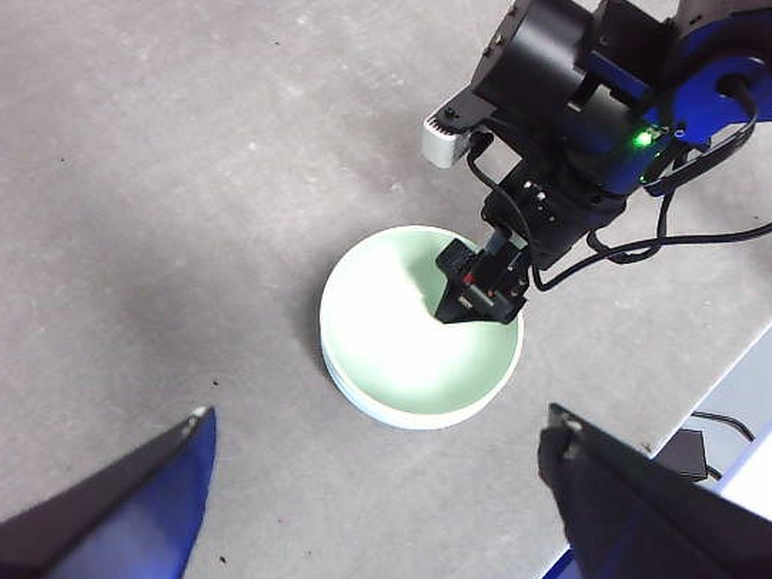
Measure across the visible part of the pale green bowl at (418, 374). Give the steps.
Real size ~ 14.8 cm
Opposite edges: (351, 248), (475, 412)
Size in the image = sqrt((475 - 351)**2 + (412 - 248)**2) = 206 px
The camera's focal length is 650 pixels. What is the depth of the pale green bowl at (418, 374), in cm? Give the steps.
Depth = focal length * real size / size in the image = 650 * 14.8 / 206 = 46.7 cm
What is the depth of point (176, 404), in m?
0.472
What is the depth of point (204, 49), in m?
0.619
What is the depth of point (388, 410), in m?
0.439
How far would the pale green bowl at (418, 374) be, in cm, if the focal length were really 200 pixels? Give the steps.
Depth = focal length * real size / size in the image = 200 * 14.8 / 206 = 14.4 cm
